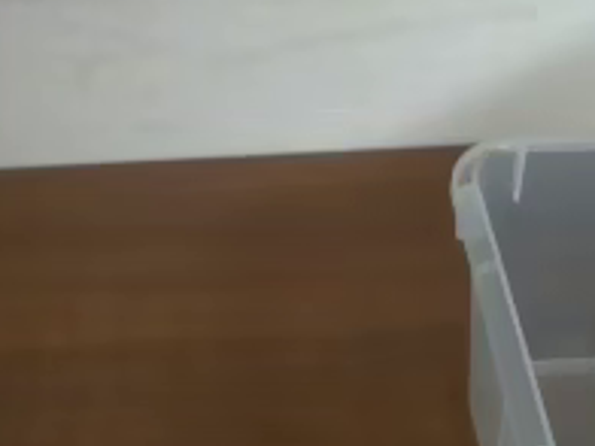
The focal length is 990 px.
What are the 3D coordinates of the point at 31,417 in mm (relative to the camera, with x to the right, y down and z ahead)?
(-127, 94, 478)

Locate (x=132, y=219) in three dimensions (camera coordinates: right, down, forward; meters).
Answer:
(-0.096, -0.001, 0.583)

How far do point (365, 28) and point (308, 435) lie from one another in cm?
23.9

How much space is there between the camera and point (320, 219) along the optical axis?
57.9 centimetres

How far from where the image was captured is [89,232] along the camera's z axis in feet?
1.894

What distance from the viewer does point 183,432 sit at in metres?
0.469

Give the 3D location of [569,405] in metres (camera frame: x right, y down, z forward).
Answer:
(0.132, 0.088, 0.466)

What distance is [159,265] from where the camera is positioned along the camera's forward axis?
55.6 cm

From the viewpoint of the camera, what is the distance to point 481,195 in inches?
14.79

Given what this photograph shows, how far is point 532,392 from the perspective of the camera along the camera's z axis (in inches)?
12.28

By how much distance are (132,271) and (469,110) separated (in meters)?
0.229

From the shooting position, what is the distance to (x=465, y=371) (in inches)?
19.32

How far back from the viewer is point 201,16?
0.562m

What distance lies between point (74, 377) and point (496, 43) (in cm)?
30.5

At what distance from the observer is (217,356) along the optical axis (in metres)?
0.505

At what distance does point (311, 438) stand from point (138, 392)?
0.090m

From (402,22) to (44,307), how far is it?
0.255 m
